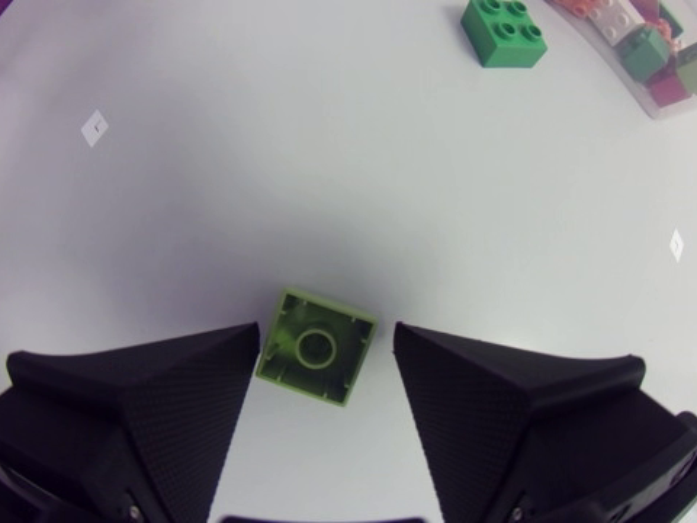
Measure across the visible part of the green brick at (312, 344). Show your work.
Actual span: about 3.1 cm
Endpoints: (270, 330), (362, 362)
Span in the image = sqrt((362 - 270)^2 + (362 - 330)^2) = 97 px
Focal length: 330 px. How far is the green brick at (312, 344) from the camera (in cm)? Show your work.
Depth = focal length * actual span / span in the image = 330 * 3.1 / 97 = 10.5 cm
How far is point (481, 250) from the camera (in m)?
0.123
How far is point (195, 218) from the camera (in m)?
0.129
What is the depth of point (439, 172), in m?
0.127
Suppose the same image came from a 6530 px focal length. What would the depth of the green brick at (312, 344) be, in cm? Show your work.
Depth = focal length * actual span / span in the image = 6530 * 3.1 / 97 = 208.7 cm
